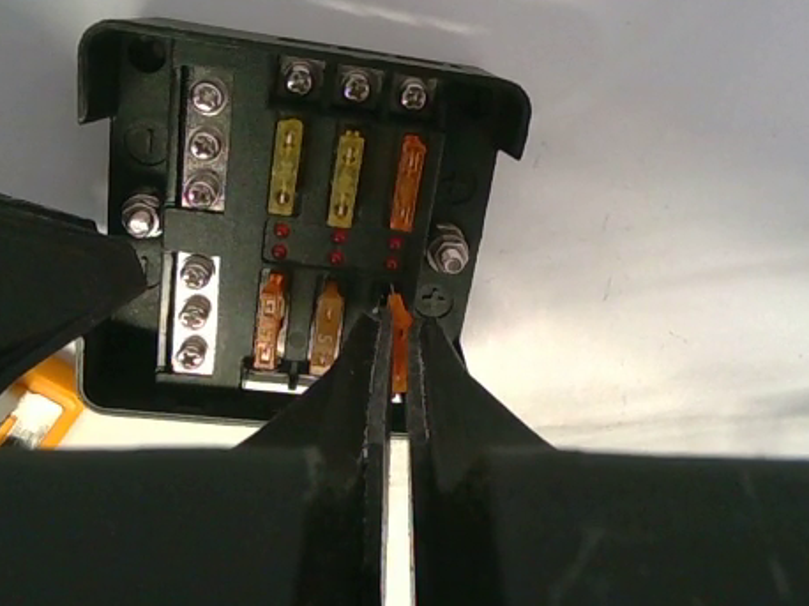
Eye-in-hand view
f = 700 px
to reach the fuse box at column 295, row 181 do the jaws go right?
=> No
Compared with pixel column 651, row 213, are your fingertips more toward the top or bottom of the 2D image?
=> Bottom
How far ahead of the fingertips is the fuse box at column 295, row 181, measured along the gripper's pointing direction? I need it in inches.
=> Approx. 0.8 in
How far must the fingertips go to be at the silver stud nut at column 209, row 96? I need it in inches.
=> Approx. 2.4 in
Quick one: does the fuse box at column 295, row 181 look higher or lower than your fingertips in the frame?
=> Higher
